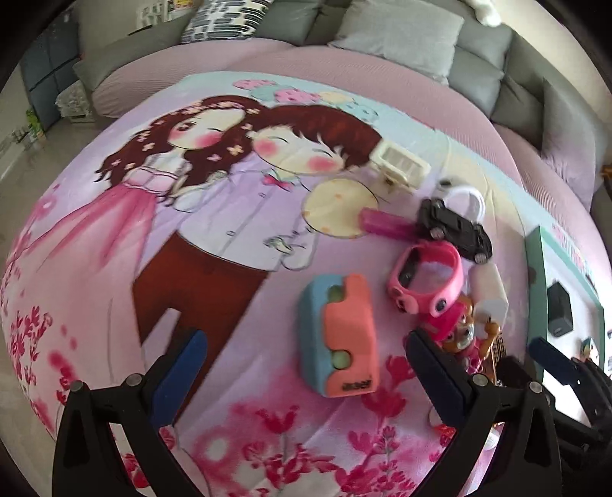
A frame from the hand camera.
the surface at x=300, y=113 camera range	0.24m
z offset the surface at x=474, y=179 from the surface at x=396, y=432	0.12m
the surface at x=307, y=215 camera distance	0.18m
